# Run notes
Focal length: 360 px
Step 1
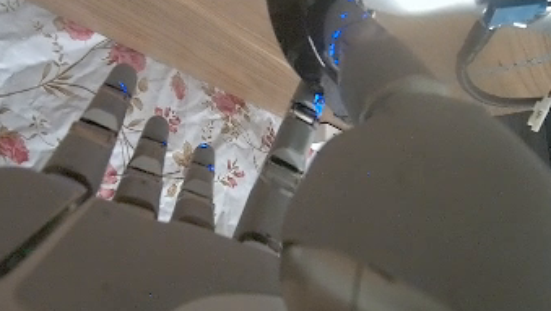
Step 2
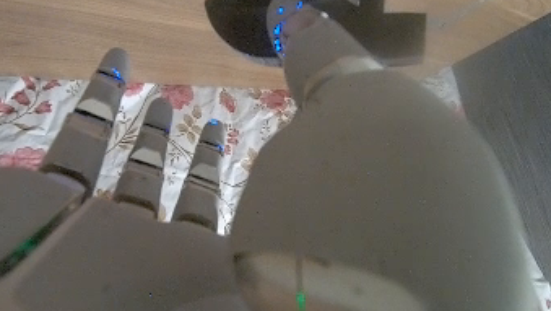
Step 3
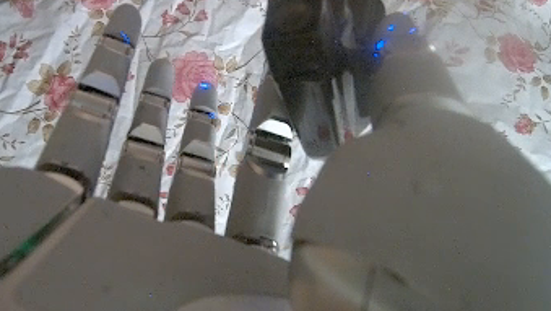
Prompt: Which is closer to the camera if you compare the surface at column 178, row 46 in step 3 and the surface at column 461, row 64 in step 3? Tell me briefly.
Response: The surface at column 178, row 46 in step 3.

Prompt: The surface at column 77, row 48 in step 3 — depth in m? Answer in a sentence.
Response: Its depth is about 0.510 m.

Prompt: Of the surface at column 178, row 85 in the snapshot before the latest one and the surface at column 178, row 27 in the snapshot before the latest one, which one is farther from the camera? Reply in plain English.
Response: Looks like the surface at column 178, row 85 in the snapshot before the latest one.

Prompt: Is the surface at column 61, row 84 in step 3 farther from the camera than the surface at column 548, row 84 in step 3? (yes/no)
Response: No

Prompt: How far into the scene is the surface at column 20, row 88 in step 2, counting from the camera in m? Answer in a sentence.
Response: That's 0.487 m.

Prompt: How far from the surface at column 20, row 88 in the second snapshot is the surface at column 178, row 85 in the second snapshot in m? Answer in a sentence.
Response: It's about 0.246 m.

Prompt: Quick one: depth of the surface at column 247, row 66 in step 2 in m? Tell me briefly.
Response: 0.633 m, roughly.

